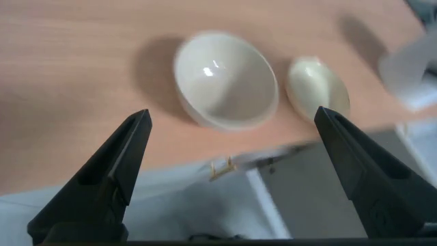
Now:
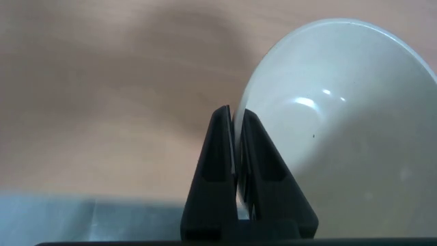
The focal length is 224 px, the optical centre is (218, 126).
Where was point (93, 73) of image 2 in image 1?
[73, 86]
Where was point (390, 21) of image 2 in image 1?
[279, 16]
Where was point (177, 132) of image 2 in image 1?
[153, 117]
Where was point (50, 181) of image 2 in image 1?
[58, 177]
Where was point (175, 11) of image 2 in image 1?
[127, 32]
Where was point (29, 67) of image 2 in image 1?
[18, 91]
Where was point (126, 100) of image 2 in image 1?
[106, 101]
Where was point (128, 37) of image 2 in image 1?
[95, 55]
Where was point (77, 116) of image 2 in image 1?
[69, 121]
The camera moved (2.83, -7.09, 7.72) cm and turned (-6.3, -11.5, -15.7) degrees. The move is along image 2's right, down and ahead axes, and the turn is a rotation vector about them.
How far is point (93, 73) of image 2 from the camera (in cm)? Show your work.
Same point in image 1: (73, 86)
Lens distortion: small
Corrected for the turn = (73, 86) rotated by (6.3, 11.5, 15.7) degrees = (144, 35)
Parallax in x = 144 − 93 = 51 px
Pixels from centre = 144 − 218 = -74 px
Depth = (focal length × move right − pixels from centre × move ahead) ÷ parallax = (224 × 2.83 − (-74) × 7.72) ÷ 51 = (633.92 − (-571.28)) ÷ 51 = 1205.2 ÷ 51 = 23.6 cm
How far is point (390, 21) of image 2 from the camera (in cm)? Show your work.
Same point in image 1: (279, 16)
Lens distortion: small
Corrected for the turn = (279, 16) rotated by (6.3, 11.5, 15.7) degrees = (373, 2)
Parallax in y = 2 − 21 = -19 px
Pixels from centre = 2 − 126 = -124 px
Depth = (focal length × move down − pixels from centre × move ahead) ÷ parallax = (224 × (-7.09) − (-124) × 7.72) ÷ (-19) = (-1588.16 − (-957.28)) ÷ (-19) = -630.88 ÷ (-19) = 33.2 cm
